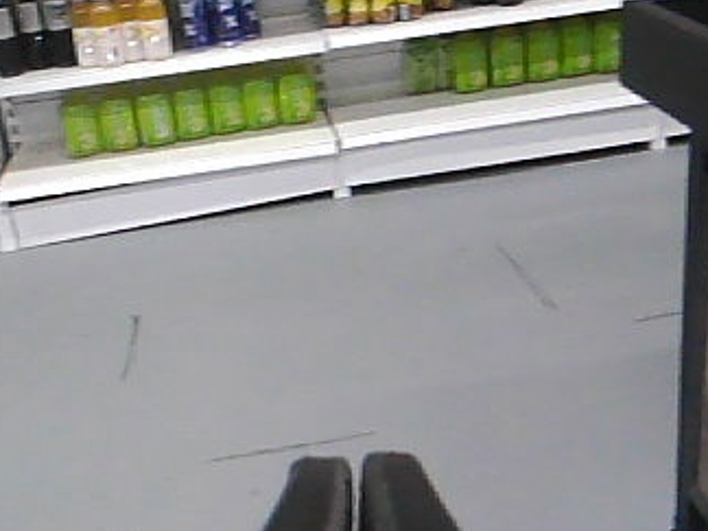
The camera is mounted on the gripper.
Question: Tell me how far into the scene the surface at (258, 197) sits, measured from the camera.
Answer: Approx. 286.7cm.

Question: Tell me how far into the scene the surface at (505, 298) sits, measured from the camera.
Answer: Approx. 224.2cm.

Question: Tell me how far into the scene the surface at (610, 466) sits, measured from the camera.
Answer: Approx. 168.0cm.

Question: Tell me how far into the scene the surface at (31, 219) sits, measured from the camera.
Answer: Approx. 279.2cm.

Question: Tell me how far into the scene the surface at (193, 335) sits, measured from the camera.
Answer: Approx. 224.5cm.

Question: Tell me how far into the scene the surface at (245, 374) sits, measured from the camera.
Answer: Approx. 206.7cm.

